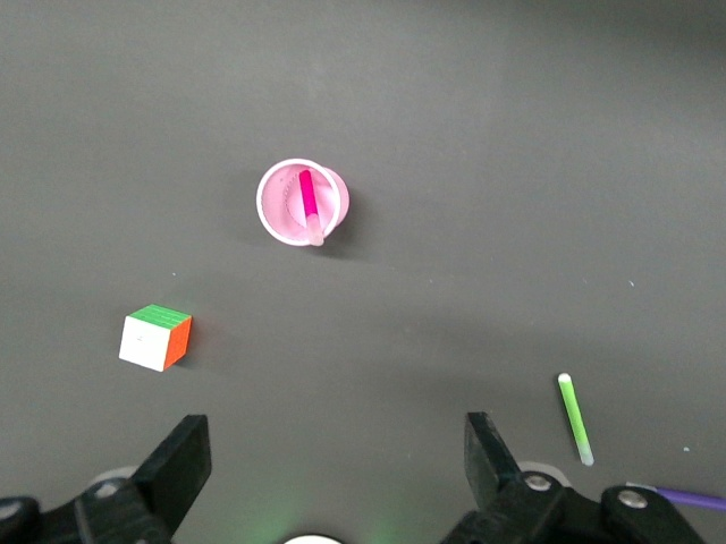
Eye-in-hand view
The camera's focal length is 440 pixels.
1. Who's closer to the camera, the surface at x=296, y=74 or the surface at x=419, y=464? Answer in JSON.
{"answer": "surface at x=296, y=74"}
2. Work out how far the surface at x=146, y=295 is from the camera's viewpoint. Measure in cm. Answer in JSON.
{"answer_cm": 60}
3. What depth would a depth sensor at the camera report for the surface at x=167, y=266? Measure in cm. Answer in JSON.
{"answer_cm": 59}
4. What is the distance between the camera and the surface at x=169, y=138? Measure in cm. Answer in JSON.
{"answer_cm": 55}
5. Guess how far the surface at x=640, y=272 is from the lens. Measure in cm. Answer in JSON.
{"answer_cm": 53}
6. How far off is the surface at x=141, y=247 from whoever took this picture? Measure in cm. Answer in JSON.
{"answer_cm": 59}
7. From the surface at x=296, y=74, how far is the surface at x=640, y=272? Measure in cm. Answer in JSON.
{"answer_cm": 48}
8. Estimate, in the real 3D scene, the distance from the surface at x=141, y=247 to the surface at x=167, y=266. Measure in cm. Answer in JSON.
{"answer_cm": 4}
